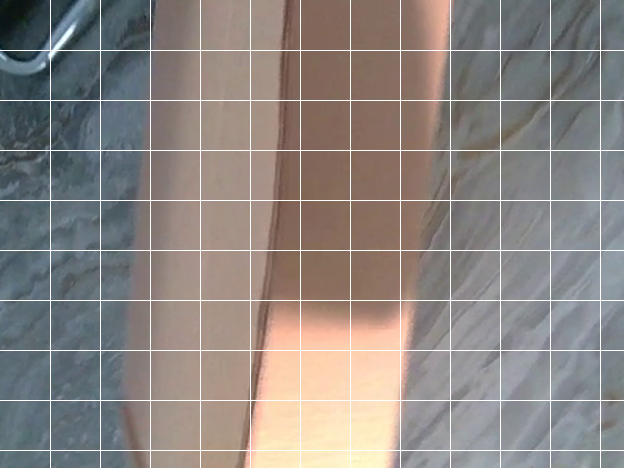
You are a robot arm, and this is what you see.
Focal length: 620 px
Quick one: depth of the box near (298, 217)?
9.7 centimeters.
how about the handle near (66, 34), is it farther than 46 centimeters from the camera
No.
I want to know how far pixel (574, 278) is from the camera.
18.4 centimeters.
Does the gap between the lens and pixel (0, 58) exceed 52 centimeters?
No.
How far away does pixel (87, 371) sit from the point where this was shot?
25.6 centimeters.
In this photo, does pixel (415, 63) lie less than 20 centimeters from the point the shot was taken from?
Yes.
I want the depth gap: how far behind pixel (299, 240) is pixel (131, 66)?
18.3 centimeters.
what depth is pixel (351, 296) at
10.2 centimeters.
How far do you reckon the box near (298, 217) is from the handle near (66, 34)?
24.3 centimeters.
